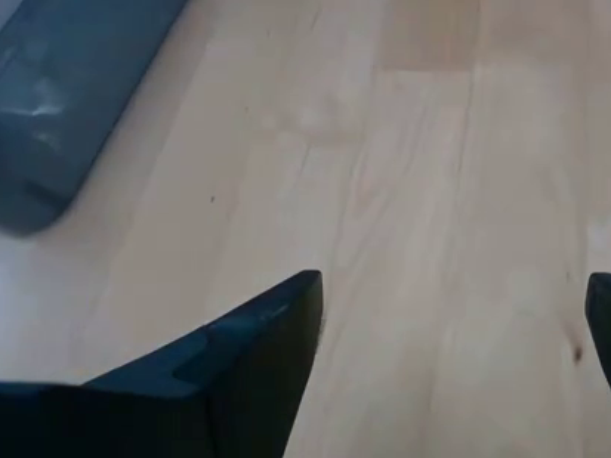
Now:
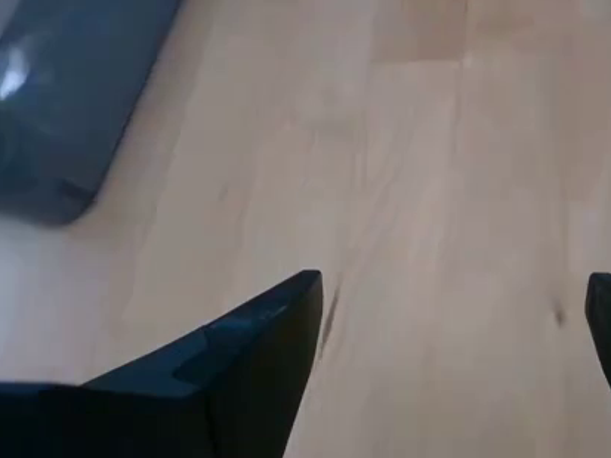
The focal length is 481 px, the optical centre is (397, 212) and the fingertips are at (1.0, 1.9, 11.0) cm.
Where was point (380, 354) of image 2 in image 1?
[375, 371]
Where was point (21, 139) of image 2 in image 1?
out of view
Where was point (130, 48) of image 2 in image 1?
[125, 50]
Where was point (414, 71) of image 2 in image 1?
[421, 80]
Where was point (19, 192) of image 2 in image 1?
out of view
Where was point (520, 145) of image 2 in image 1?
[532, 158]
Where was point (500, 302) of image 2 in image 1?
[508, 323]
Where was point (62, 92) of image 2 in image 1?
[51, 95]
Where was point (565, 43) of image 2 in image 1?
[583, 55]
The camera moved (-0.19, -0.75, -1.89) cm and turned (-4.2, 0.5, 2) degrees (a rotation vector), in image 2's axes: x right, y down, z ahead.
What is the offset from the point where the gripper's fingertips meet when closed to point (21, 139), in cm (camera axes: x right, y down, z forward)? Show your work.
In image 1: out of view, so can't triangulate
Depth by eye ~ 19.2 cm
Right of the camera ~ -15.3 cm
Down from the camera ~ -2.9 cm
Offset = (right, down, depth) - fingertips = (-15.3, -2.9, 19.2) - (1.0, 1.9, 11.0) = (-16.3, -4.8, 8.2) cm
Would closing now pinch that exact spot? no
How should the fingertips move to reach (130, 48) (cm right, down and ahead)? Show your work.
In image 1: (125, 50)
Lens distortion: small
Corrected for the turn = (125, 50) rotated by (4.2, -0.5, -2) degrees = (106, 19)
Disparity in y = 19 - 48 = -29 px
Pixels from centre = 19 - 212 = -193 px
Depth = (focal length * move down - pixels from centre * move ahead) / disparity = (481 * (-0.75) - (-193) * (-1.89)) / (-29) = (-360.75 - 364.77) / (-29) = -725.52 / (-29) = 25.0 cm
Right of the camera ~ -14.1 cm
Down from the camera ~ -8.7 cm
Offset = (right, down, depth) - fingertips = (-14.1, -8.7, 25.0) - (1.0, 1.9, 11.0) = (-15.1, -10.6, 14.0) cm
Would closing now pinch that exact spot? no
